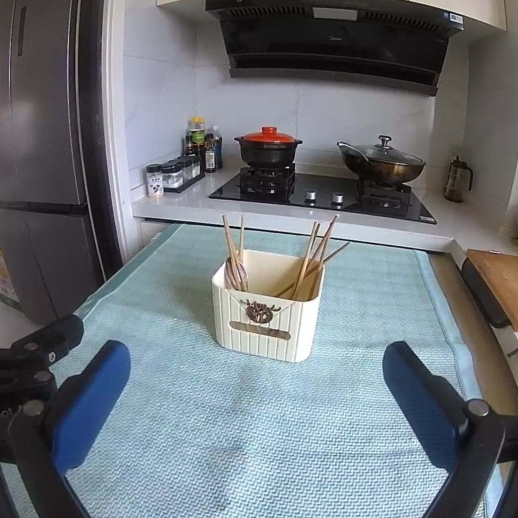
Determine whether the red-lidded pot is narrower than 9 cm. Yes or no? no
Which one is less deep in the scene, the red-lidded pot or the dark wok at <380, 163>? dark wok
